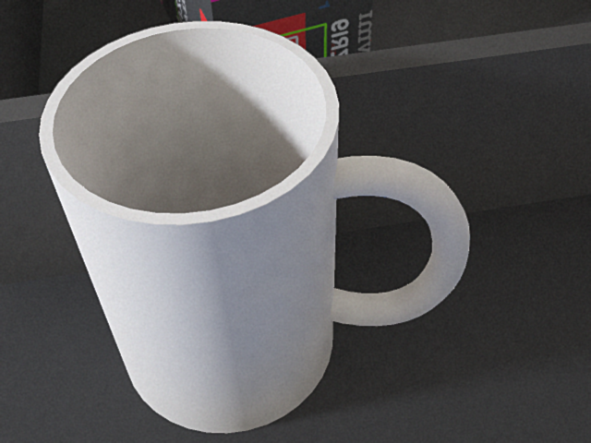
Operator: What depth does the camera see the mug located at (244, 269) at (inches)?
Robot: Close to 6.9 in.
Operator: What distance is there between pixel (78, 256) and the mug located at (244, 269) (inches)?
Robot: roughly 4.6 in
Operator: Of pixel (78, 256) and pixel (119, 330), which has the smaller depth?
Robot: Pixel (119, 330) is closer.
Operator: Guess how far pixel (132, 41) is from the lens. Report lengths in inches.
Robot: I'd estimate 7.9 in.
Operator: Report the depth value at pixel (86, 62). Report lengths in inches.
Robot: Approximately 7.6 in.
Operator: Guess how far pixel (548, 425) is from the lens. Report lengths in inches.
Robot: Roughly 9.3 in from the viewpoint.
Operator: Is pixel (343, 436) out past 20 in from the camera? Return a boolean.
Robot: false
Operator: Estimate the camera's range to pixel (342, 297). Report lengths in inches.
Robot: It's 9.2 in away.
